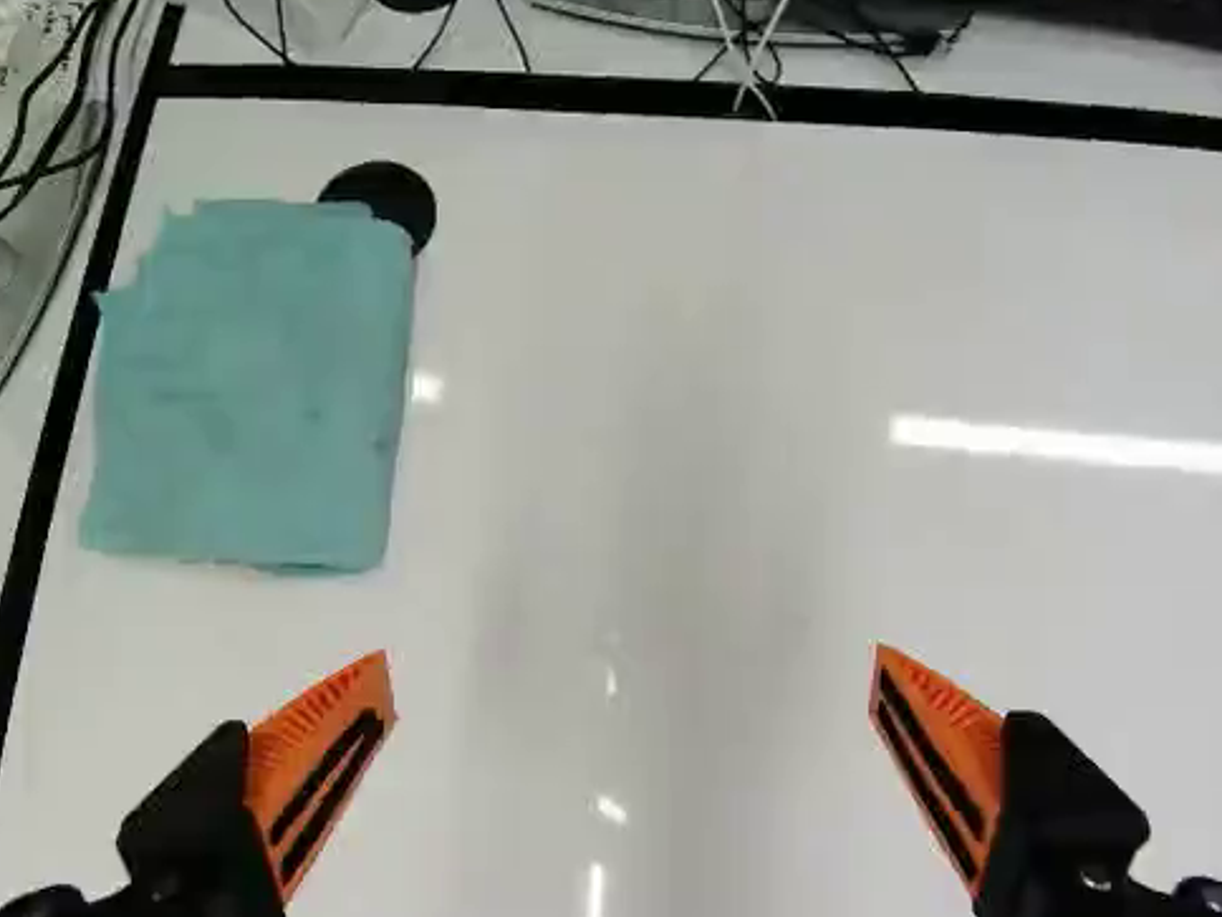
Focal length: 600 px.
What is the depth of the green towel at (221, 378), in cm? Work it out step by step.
Physical span ≈ 20.6 cm
Opposite edges: (99, 369), (403, 393)
Span in the image = sqrt((403 - 99)^2 + (393 - 369)^2) = 305 px
Depth = focal length * physical span / span in the image = 600 * 20.6 / 305 = 40.5 cm
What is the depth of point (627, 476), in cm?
39.3
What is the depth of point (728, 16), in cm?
43.7
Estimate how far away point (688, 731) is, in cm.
36.5
